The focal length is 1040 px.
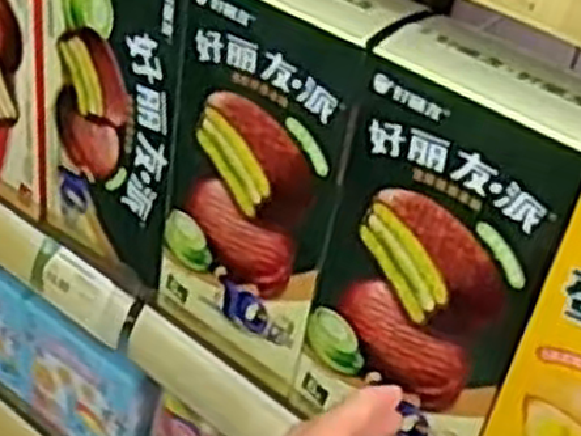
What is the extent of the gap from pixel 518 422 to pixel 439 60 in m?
0.175

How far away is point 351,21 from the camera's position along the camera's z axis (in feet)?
1.645

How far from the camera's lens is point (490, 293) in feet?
1.636

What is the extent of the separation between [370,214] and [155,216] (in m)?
0.176

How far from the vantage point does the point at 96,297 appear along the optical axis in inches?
27.54

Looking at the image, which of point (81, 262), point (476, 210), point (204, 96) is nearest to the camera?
point (476, 210)

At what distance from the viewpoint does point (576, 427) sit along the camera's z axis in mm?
486

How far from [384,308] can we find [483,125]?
0.121 meters

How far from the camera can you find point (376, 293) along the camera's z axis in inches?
21.43

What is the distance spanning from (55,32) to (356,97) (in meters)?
0.224

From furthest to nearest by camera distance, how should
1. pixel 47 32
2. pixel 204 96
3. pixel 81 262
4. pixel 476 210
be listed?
pixel 81 262 > pixel 47 32 > pixel 204 96 > pixel 476 210

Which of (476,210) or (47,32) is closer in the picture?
(476,210)

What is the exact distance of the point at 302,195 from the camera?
0.554m

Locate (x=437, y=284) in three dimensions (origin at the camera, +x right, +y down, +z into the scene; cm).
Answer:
(7.0, 3.3, 51.5)

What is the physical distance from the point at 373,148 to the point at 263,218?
0.096m

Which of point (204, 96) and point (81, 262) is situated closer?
point (204, 96)

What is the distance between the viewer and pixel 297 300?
1.938 ft

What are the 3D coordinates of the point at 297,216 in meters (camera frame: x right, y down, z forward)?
(0.003, 0.000, 0.562)

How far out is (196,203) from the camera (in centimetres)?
61.1

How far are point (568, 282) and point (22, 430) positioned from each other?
623 millimetres

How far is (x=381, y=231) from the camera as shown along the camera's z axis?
0.525 metres

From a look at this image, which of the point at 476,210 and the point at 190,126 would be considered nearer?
the point at 476,210

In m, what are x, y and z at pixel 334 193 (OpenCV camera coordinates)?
(0.021, -0.012, 0.538)
